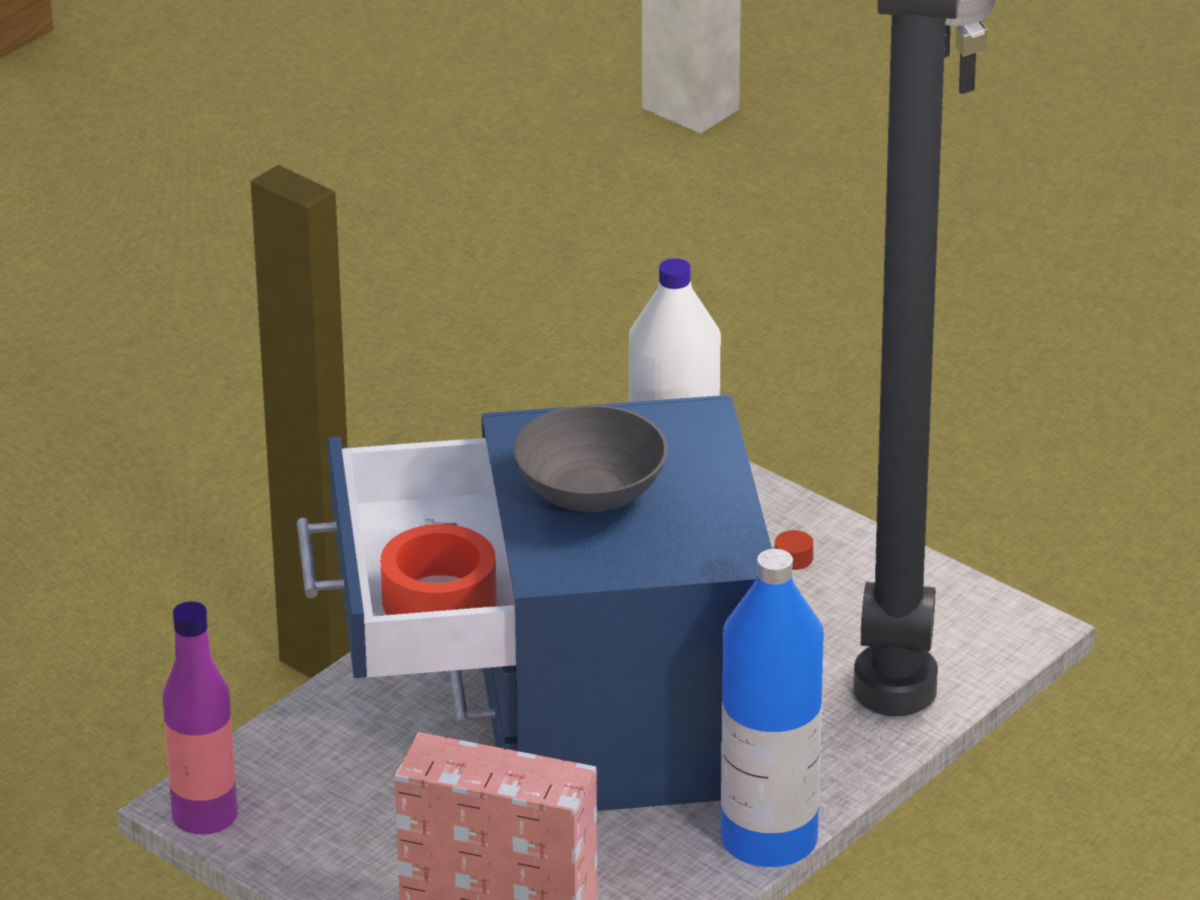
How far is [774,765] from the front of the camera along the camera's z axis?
12.806 ft

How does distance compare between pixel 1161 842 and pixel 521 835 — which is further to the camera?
pixel 1161 842

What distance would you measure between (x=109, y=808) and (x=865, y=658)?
150.7 centimetres

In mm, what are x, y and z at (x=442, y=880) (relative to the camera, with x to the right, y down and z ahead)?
(-134, 367, 3777)

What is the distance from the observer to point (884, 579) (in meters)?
4.071

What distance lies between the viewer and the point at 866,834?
5.338 metres

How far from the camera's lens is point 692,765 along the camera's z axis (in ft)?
13.187

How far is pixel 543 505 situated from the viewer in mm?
3999

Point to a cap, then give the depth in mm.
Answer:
(796,547), 4329 mm

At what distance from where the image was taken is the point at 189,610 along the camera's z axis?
390.5cm

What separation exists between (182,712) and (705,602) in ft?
1.556

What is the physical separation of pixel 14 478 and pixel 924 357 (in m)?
2.314

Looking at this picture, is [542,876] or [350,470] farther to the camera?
[350,470]

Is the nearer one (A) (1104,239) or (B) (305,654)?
(B) (305,654)

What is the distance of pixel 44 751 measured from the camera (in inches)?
215.62

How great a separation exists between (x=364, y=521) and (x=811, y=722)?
49.1cm

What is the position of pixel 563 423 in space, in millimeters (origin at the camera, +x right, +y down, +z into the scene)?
(-33, -24, 4043)

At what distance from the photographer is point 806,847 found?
13.046ft
